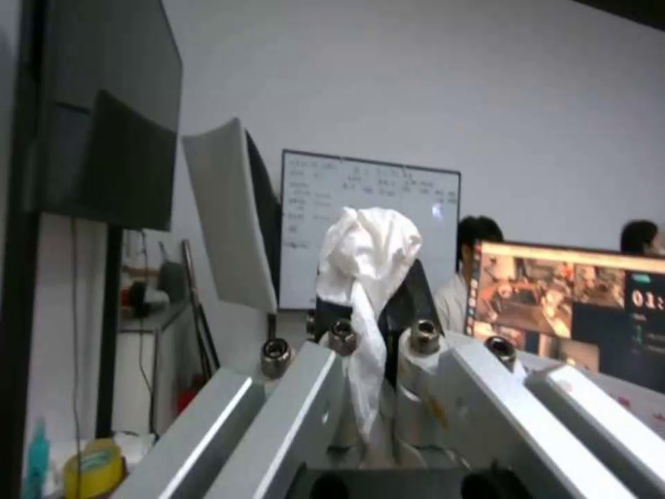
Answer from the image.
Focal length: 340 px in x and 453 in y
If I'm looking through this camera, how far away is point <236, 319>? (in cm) 303.2 centimeters
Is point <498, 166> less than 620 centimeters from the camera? yes
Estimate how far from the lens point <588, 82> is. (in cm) 343.4 centimeters
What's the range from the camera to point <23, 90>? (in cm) 65.3 centimeters
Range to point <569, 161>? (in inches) 134.7 inches
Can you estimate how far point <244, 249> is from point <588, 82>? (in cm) 379.0 centimeters
